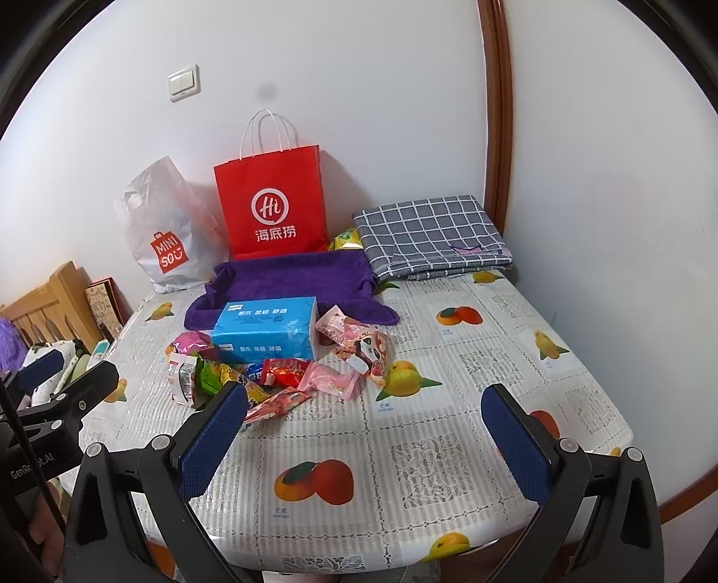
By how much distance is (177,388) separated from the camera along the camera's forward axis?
0.30 m

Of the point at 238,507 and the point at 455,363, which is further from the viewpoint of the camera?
the point at 455,363

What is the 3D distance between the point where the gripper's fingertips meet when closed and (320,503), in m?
0.19

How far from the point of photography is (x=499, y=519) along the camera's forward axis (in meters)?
0.18

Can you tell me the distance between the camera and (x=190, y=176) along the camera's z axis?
0.56 meters

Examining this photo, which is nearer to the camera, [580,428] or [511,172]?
[580,428]

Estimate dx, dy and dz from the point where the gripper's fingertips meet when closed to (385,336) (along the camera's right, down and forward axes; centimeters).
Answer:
(2.9, 1.0, 27.3)

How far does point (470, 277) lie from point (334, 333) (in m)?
0.33

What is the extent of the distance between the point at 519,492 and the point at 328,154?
2.393 feet

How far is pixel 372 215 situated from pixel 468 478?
1.912 ft

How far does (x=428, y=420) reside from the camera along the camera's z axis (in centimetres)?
29.3

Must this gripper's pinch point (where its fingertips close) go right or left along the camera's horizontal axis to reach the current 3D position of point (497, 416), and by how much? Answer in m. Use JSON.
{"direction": "right", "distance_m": 0.049}

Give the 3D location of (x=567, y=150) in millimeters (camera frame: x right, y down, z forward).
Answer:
(420, -319, 388)

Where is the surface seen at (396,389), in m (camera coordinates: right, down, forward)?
(0.039, 0.106, 0.333)

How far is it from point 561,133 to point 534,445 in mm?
632

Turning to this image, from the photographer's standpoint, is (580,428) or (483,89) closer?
(580,428)

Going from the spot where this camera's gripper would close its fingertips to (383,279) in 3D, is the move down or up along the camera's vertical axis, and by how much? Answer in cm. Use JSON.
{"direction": "up", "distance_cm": 8.5}

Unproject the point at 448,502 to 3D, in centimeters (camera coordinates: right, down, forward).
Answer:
(8.1, 19.3, 21.0)

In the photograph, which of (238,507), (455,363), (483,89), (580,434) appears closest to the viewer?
(238,507)

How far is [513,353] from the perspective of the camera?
14.30 inches

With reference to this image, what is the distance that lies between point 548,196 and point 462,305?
1.146 ft

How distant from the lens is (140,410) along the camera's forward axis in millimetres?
292

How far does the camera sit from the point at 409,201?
692 millimetres

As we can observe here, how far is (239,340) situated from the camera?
360 mm

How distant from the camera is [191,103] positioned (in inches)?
17.45

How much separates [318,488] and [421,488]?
0.10 m

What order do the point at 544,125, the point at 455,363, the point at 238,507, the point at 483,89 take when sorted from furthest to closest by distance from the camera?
the point at 483,89 → the point at 544,125 → the point at 455,363 → the point at 238,507
